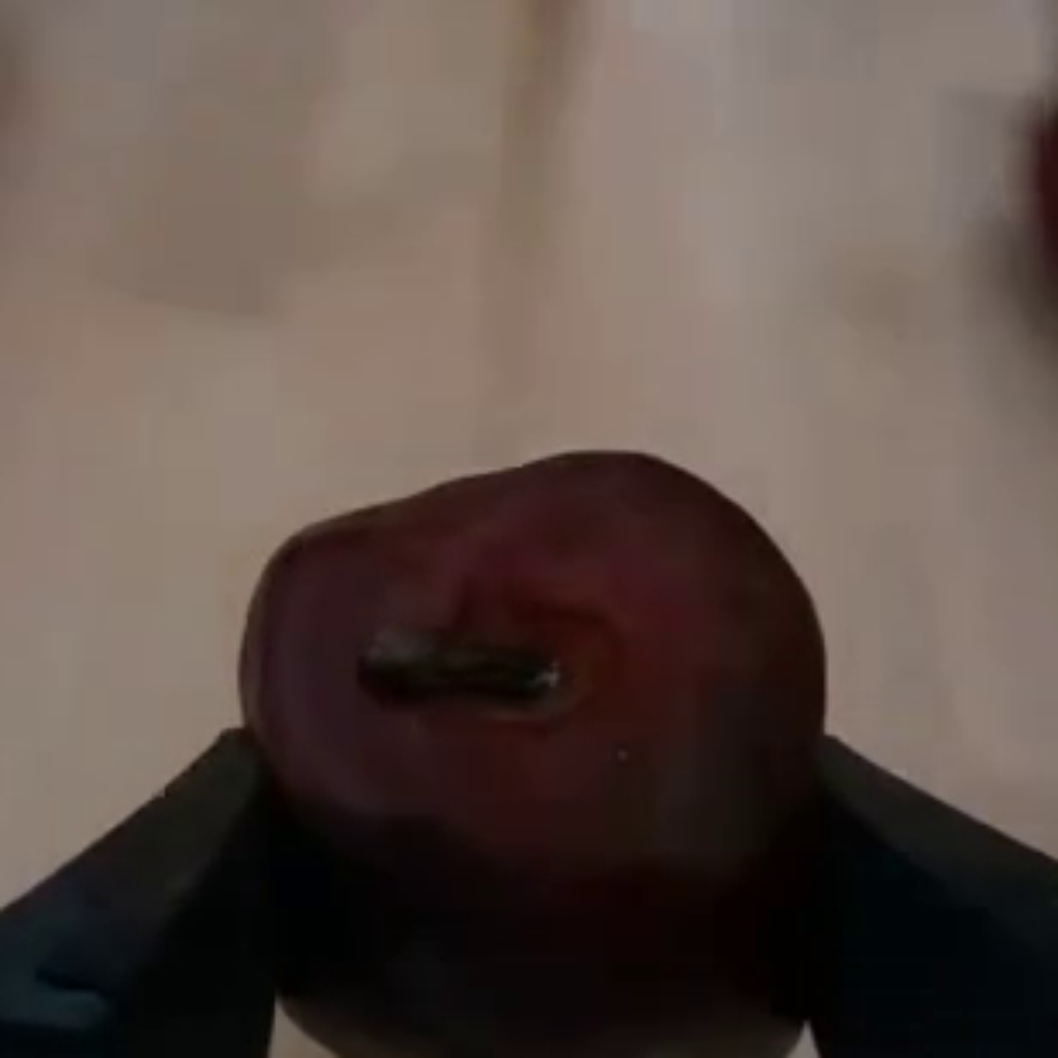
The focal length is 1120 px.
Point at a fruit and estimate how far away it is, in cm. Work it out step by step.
Pixel: (534, 678)
Opposite edges: (283, 790), (812, 790)
Size in the image = 812 - 283 = 529 px
Physical size ≈ 4.5 cm
Depth = focal length × physical size / size in the image = 1120 × 4.5 / 529 = 9.5 cm
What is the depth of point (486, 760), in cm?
8.9
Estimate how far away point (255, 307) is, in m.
0.243
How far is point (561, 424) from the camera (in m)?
0.229
